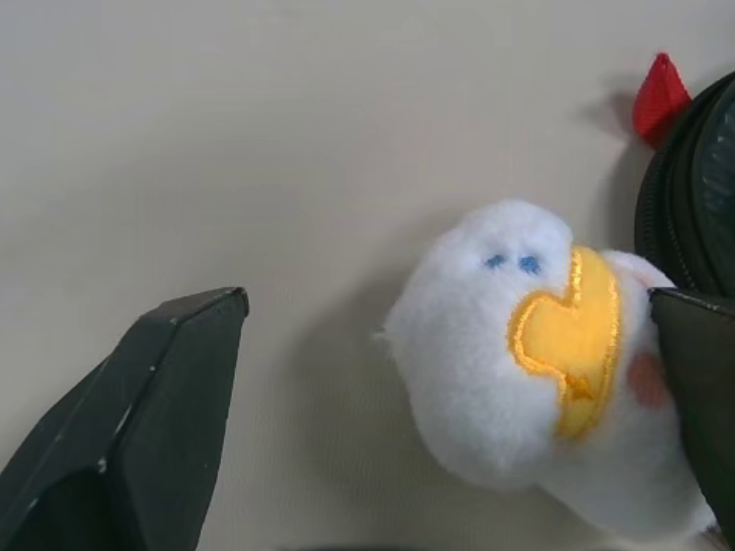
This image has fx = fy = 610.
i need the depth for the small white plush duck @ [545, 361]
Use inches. ~3.8 in
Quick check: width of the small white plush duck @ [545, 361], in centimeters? ~4.2 cm
